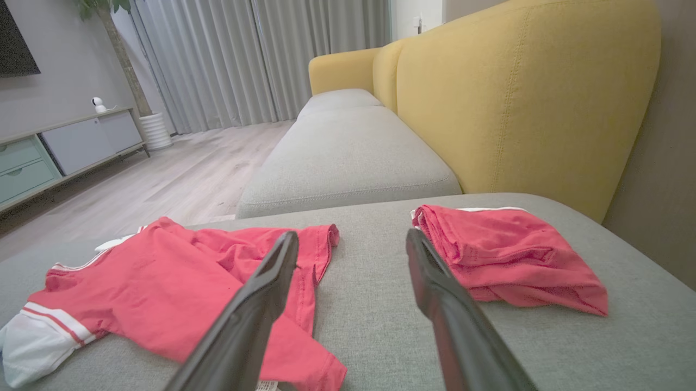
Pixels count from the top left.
[request] What's the distance from my viewpoint to the sideboard @ (54, 152) in cm? Round it. Number only.
[reply] 176
[request] From the camera's point of view, which is nearer: the spot at (590, 43) or the spot at (381, 264)?
[reply] spot at (381, 264)
[request] More than 440 cm between the camera and the spot at (187, 161)? Write 1 for yes and 0 for no.
[reply] 0
[request] Does the gap between the lens and the spot at (484, 14) exceed 43 cm? Write 1 for yes and 0 for no.
[reply] 1
